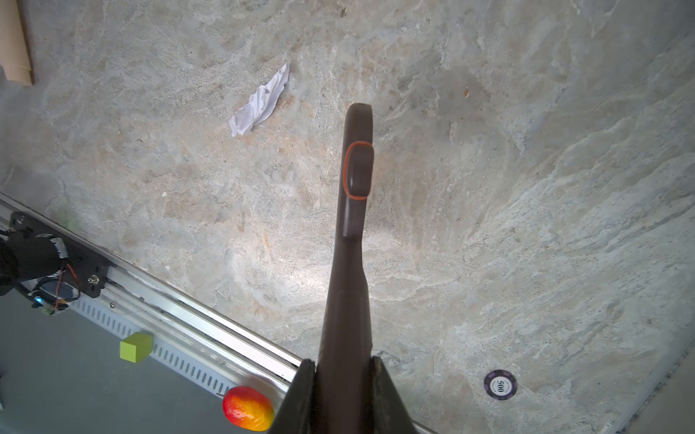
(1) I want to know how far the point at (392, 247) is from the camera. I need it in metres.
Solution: The point at (392, 247) lies at roughly 0.331 m from the camera.
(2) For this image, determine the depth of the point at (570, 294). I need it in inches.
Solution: The distance from the camera to the point at (570, 294) is 11.8 in.
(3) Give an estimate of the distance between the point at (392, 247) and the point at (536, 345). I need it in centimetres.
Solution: The segment joining the point at (392, 247) and the point at (536, 345) has a length of 21.8 cm.
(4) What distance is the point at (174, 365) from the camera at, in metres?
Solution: From where the picture was taken, the point at (174, 365) is about 0.418 m away.
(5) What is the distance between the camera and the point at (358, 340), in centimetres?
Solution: The point at (358, 340) sits 9.0 cm from the camera.
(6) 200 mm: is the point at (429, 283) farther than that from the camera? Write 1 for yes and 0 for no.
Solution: 1
